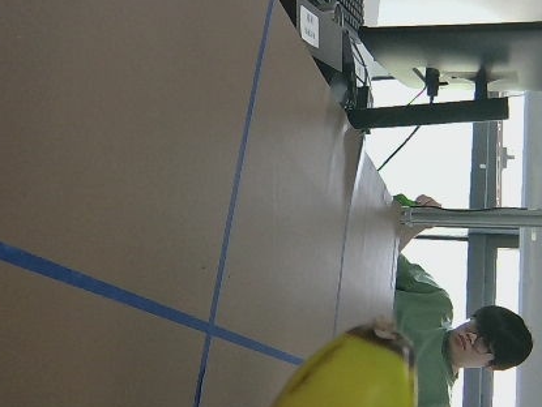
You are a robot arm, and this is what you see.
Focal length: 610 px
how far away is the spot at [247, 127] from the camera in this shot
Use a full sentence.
The estimated depth of the spot at [247, 127] from the camera is 64.7 centimeters.
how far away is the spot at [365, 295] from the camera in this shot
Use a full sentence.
The estimated depth of the spot at [365, 295] from the camera is 110.2 centimeters.
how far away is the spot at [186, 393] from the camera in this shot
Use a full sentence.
The estimated depth of the spot at [186, 393] from the camera is 54.3 centimeters.
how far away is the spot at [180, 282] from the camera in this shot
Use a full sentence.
The estimated depth of the spot at [180, 282] from the camera is 53.2 centimeters.
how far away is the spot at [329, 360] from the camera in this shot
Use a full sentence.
The estimated depth of the spot at [329, 360] from the camera is 14.1 centimeters.
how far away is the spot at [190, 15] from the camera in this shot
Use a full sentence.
The estimated depth of the spot at [190, 15] from the camera is 53.5 centimeters.
